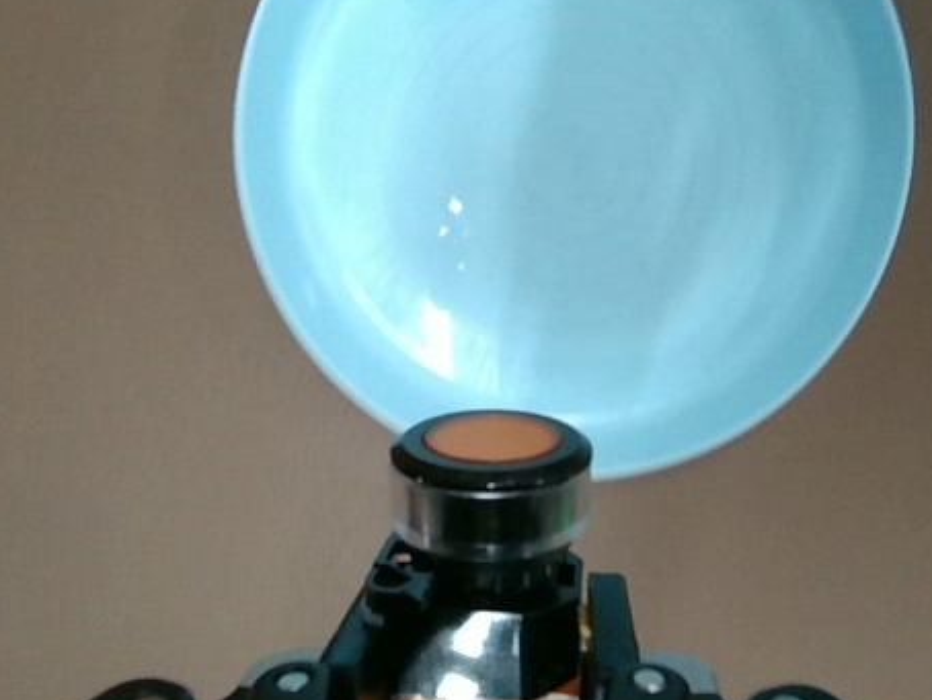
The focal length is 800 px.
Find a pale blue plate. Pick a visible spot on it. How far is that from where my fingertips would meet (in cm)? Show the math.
Where the fingertips would meet: at (492, 644), depth: about 16.4 cm
Pale blue plate: at (573, 109), depth: about 22.5 cm
Ahead = object depth - fingertip depth = 22.5 - 16.4 = 6.1 cm
Right of the fingertips: about 1.9 cm
Down from the fingertips: about -12.8 cm
Straight-line distance = sqrt(ahead^2 + right^2 + down^2) = sqrt(6.1^2 + 1.9^2 + (-12.8)^2) = 14.3 cm
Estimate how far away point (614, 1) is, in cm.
21.6
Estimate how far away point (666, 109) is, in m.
0.22
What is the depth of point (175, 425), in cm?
25.9
